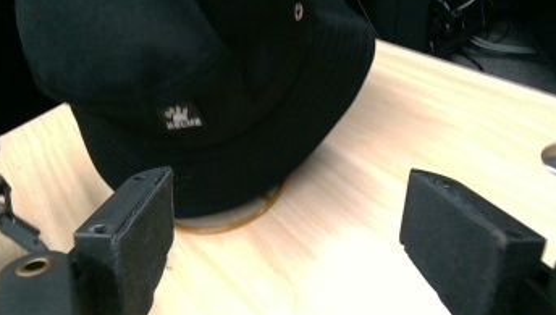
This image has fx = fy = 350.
Which is nearest the camera out of the small white label near column 180, row 115 and the spot at column 181, row 314?
The small white label near column 180, row 115 is the nearer one.
Between the spot at column 178, row 84 and the spot at column 511, row 25, which is further from where the shot was taken?
It would be the spot at column 511, row 25.
What's the z-distance of the spot at column 118, row 46 from the camera?
Estimated at 0.186 m.
Looking at this photo, what's the depth of the spot at column 327, row 243?
0.303 m or so.
Is the spot at column 92, row 28 nearer than 0.075 m to the camera or not?
no
What's the range from the camera to the spot at column 358, row 67?
0.286 m from the camera.
